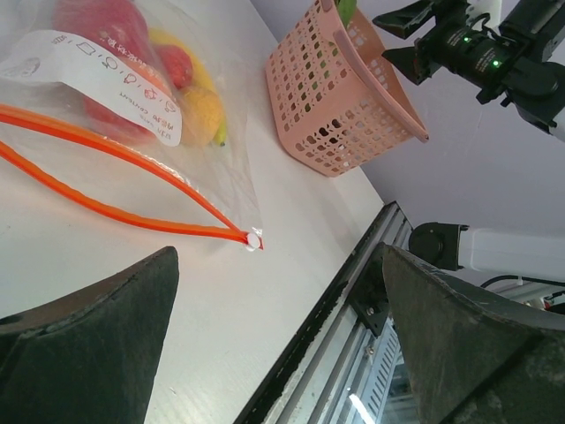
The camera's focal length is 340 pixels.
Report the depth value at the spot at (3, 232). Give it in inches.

8.5 inches

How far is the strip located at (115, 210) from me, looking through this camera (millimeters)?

267 millimeters

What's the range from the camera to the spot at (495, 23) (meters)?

0.486 meters

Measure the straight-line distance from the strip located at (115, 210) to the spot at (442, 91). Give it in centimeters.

66.7 centimeters

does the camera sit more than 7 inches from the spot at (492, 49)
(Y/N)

Y

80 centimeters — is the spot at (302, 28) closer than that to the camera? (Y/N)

Y

